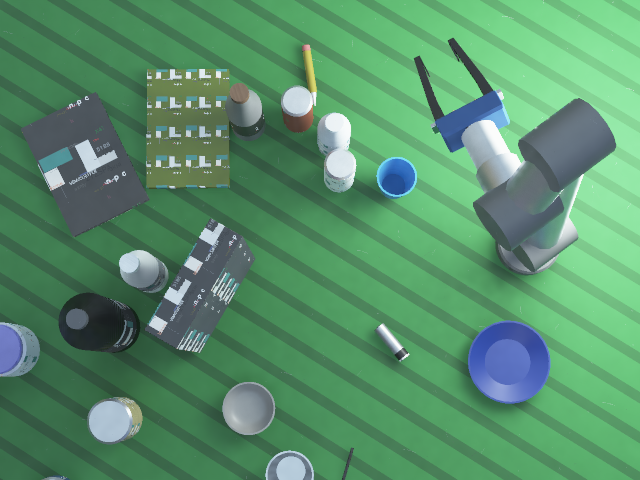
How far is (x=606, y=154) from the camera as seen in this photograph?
1.410 m

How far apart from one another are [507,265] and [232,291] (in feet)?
1.553

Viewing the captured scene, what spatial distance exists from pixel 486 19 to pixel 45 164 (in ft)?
2.701

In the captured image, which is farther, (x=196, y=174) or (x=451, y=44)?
(x=196, y=174)

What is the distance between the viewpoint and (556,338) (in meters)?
1.944

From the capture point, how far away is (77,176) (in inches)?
77.39

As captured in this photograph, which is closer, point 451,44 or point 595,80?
point 451,44

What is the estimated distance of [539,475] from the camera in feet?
6.288

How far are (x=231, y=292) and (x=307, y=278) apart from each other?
0.145 meters

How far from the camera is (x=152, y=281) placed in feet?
5.986

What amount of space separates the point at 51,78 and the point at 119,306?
469 millimetres

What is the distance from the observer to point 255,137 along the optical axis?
6.458ft

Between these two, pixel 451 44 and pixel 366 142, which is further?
pixel 366 142

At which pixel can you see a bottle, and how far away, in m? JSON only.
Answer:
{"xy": [333, 133], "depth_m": 1.840}

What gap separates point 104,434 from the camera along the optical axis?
1.817 metres

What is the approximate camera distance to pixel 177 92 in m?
1.980

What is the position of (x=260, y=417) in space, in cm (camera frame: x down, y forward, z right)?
(30.4, 192.4, -10.2)

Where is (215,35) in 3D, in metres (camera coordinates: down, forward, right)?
(-0.366, 2.007, -0.187)
